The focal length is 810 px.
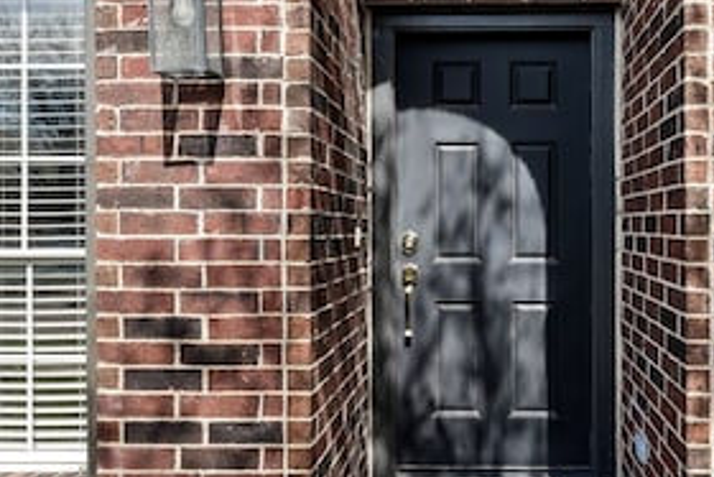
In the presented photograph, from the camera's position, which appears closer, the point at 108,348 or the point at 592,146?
the point at 108,348

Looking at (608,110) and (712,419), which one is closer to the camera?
(712,419)

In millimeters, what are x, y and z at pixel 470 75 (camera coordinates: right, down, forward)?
(548, -771, 3789)

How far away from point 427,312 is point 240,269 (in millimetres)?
1372

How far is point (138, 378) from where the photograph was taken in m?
2.77

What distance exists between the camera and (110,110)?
278 cm

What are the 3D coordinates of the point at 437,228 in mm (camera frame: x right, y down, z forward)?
(396, -49, 3844)

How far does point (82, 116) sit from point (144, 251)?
93 centimetres

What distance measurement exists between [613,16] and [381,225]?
1.45 meters

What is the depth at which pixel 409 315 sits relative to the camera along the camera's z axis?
385 cm

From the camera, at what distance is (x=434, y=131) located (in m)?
3.83

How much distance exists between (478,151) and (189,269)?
1.62m

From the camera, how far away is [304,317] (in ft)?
8.84

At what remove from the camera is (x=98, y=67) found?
280 cm

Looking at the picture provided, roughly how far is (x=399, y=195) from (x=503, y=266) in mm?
600

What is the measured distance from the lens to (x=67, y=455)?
3.48 m

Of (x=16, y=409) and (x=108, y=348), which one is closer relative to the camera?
(x=108, y=348)

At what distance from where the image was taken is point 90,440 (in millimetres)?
2839

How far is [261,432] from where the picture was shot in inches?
107

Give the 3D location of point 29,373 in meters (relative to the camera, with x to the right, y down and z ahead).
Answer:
(-1.27, 0.54, 3.50)

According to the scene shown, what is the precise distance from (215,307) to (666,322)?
5.01 ft
